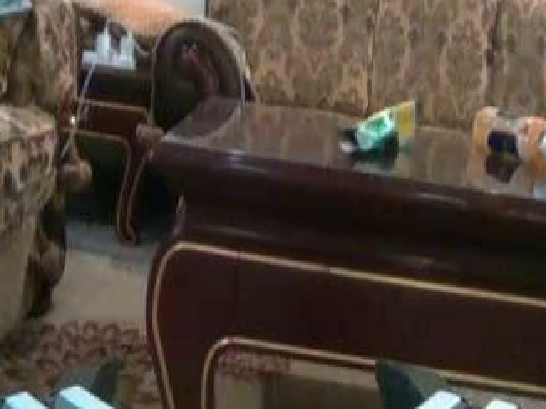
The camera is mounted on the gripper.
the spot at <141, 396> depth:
122 cm
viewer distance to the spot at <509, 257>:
74 cm
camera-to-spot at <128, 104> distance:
195 cm
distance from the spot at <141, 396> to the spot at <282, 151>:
69 cm
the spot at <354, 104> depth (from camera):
236 cm
